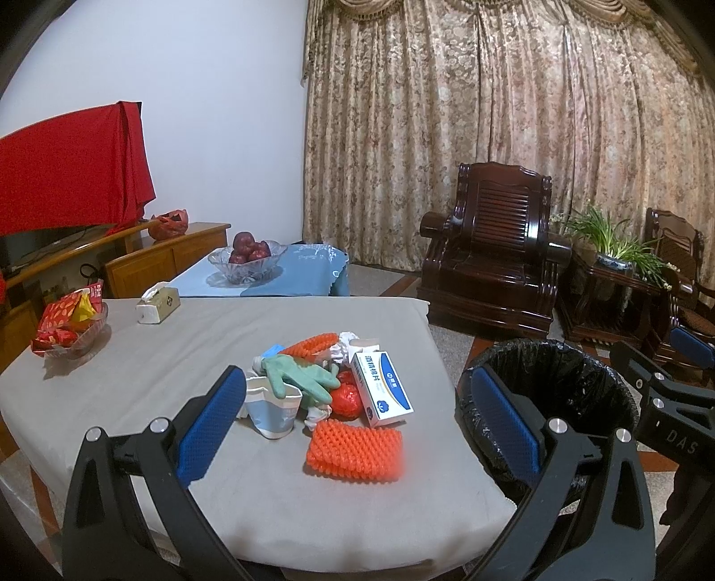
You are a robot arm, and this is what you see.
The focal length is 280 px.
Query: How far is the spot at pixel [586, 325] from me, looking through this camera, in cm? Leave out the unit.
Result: 124.2
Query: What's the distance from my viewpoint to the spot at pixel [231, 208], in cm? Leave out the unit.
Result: 192.9
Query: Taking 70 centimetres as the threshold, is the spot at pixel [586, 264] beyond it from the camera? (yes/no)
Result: Yes
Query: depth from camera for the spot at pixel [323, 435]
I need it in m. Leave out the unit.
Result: 0.284
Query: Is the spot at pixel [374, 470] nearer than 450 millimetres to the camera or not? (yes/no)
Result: Yes
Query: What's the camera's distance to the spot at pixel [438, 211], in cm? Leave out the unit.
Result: 213.2
